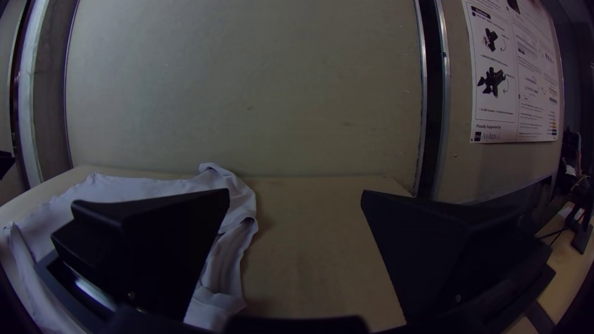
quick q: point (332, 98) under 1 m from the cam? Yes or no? Yes
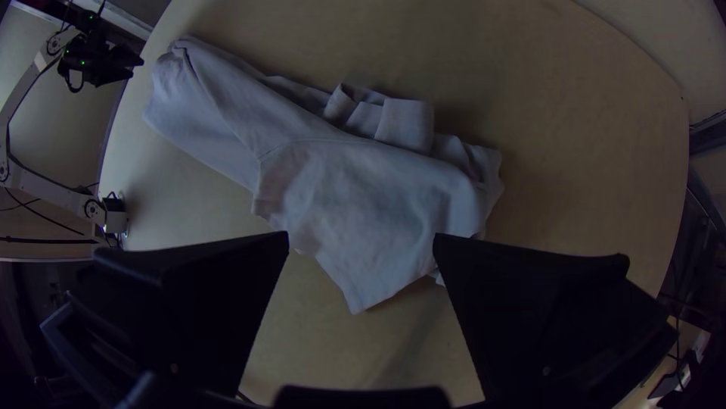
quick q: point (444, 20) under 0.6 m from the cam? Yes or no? Yes
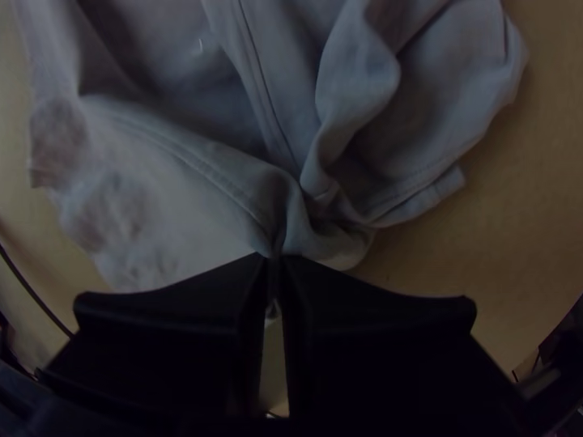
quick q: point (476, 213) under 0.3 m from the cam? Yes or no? Yes
